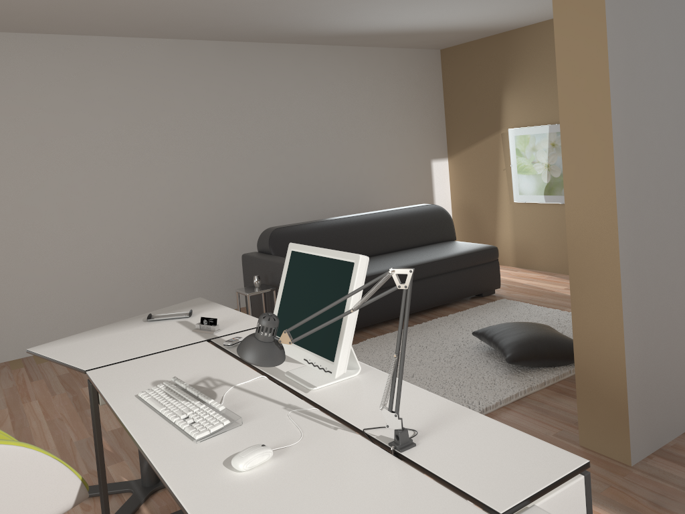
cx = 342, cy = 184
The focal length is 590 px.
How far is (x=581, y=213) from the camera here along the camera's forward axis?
8.59 feet

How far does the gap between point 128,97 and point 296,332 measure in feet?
12.7

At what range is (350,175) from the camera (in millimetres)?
6569

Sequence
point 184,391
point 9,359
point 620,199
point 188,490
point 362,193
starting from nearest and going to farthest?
1. point 188,490
2. point 184,391
3. point 620,199
4. point 9,359
5. point 362,193

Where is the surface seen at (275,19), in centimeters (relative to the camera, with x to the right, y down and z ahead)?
(-57, -140, 501)

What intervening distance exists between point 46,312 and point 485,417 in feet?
14.3

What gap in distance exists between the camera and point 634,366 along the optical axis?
2.55m

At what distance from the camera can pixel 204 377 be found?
2081mm

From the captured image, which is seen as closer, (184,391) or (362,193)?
(184,391)

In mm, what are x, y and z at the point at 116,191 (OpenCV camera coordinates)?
(-1994, 61, 5184)

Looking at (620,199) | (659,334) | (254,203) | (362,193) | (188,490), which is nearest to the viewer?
(188,490)

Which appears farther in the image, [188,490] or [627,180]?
[627,180]

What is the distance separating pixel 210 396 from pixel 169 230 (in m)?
3.73

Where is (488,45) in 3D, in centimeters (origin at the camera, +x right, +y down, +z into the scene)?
(166, -157, 668)

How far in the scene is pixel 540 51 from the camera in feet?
20.0

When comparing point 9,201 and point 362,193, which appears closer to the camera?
point 9,201

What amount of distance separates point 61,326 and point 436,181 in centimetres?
440

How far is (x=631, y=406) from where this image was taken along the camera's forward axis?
8.32 ft

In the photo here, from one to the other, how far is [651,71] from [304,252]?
177cm

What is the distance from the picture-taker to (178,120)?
5.50 m

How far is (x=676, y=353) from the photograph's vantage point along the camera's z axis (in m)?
2.75

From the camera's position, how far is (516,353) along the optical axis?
3.54 m

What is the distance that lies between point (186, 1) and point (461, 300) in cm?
349
